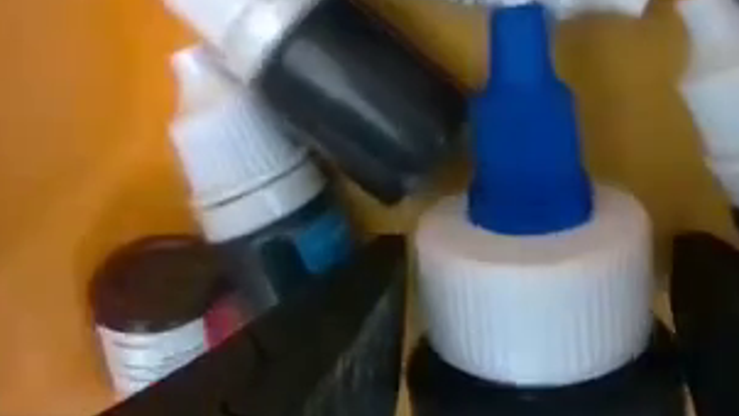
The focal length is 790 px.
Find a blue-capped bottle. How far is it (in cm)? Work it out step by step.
Position in the image: (544, 380)
Edge pixels: (420, 289), (653, 285)
Span in pixels = √((653 - 420)² + (289 - 285)²) = 233 px
Real span ≈ 2.5 cm
Distance = focal length × real span / span in pixels = 790 × 2.5 / 233 = 8.5 cm
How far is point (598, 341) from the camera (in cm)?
8.3
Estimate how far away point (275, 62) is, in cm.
9.2
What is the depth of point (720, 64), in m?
0.09
